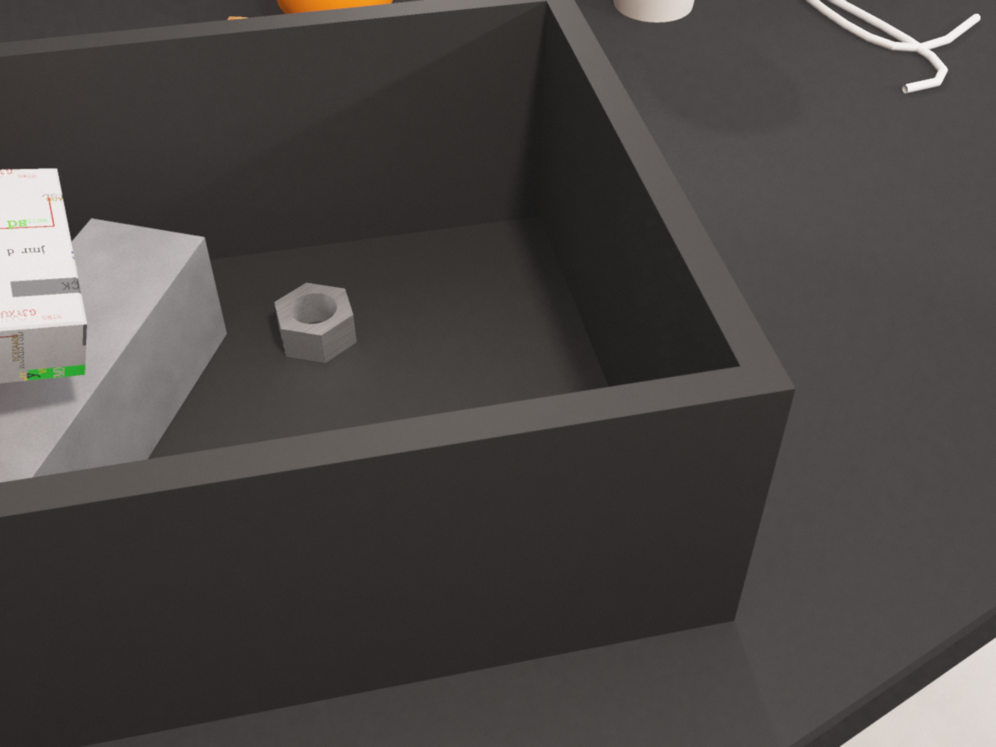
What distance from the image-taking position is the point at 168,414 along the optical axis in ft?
1.542

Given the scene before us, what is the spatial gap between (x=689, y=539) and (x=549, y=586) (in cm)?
4.8

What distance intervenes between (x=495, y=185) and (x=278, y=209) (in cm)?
10.7

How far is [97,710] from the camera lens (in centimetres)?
36.1

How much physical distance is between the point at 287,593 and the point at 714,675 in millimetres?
154

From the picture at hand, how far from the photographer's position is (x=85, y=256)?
46.4 cm

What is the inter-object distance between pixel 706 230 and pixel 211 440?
269 mm

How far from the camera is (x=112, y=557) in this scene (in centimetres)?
31.1

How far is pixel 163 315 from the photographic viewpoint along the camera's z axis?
17.76 inches

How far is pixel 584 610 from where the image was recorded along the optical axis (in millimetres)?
382

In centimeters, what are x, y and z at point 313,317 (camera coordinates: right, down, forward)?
(-8.5, -2.6, 51.7)

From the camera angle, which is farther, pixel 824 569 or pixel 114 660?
pixel 824 569

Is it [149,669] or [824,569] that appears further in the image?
[824,569]

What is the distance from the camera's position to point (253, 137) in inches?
20.09

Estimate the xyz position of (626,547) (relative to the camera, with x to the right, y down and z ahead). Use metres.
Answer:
(0.041, 0.056, 0.361)

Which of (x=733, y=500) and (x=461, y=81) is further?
(x=461, y=81)

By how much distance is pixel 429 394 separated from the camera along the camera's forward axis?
1.594 feet
